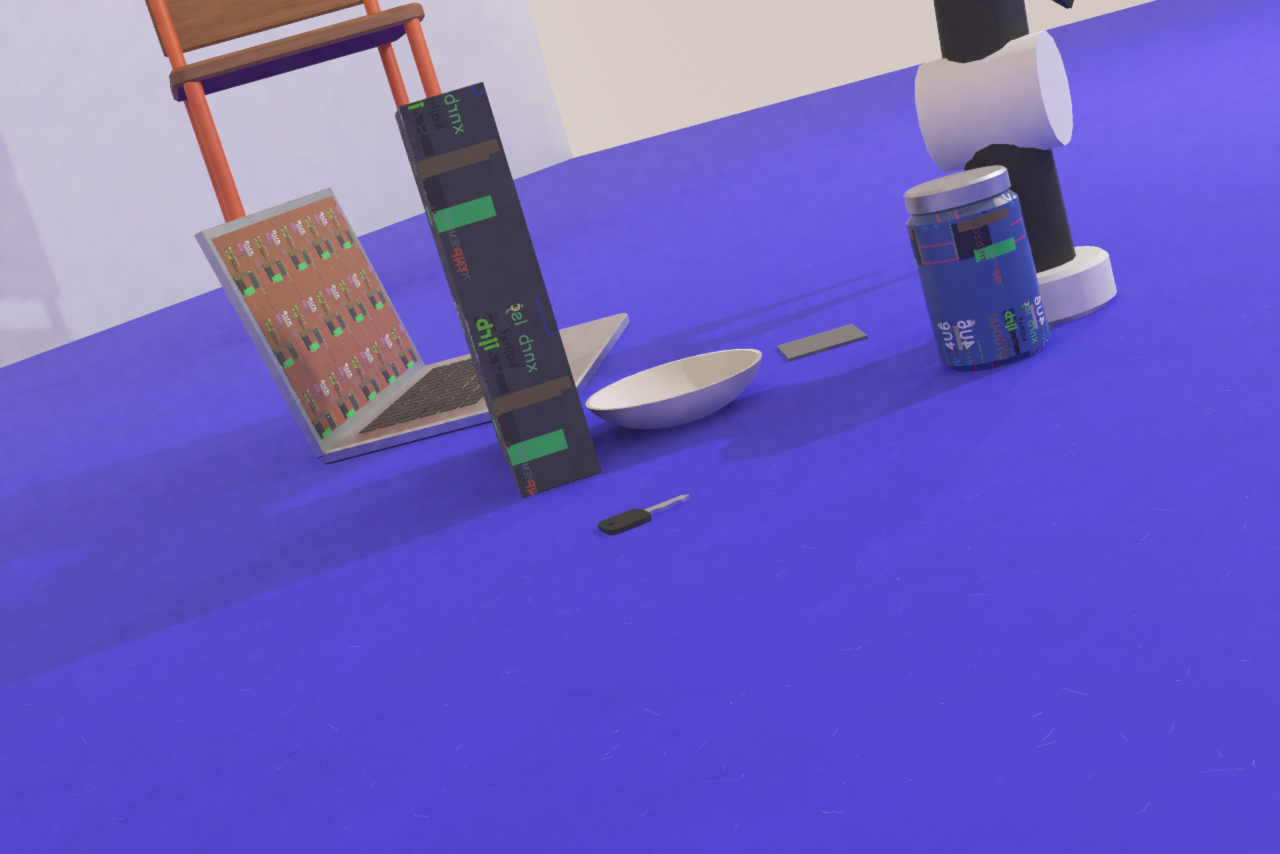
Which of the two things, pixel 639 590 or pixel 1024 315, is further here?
pixel 1024 315

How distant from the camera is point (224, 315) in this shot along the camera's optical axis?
3.388 m

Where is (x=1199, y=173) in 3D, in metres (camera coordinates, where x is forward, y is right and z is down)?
(1.516, 0.541, -0.245)

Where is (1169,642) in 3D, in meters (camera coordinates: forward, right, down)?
(0.556, 0.188, 0.076)

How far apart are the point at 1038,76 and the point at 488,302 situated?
39.2 cm

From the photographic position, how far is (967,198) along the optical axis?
98.1 centimetres

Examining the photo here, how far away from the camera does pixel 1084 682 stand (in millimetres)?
545

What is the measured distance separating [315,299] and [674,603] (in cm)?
82.0

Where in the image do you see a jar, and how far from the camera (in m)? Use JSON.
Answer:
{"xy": [976, 269], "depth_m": 0.988}

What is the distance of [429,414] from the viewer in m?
1.369

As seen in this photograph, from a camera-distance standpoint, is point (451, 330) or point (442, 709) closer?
point (442, 709)

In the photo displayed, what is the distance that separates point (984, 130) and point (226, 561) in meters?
0.603

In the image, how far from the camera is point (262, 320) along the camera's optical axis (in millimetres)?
1344

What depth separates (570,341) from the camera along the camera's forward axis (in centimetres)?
154.8

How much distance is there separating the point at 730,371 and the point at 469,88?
1.000 ft

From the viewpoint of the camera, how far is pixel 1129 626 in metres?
0.578

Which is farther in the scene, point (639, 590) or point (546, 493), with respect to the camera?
point (546, 493)

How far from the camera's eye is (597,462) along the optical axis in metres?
1.038

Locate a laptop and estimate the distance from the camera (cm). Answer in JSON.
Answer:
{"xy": [352, 333], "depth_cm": 152.3}
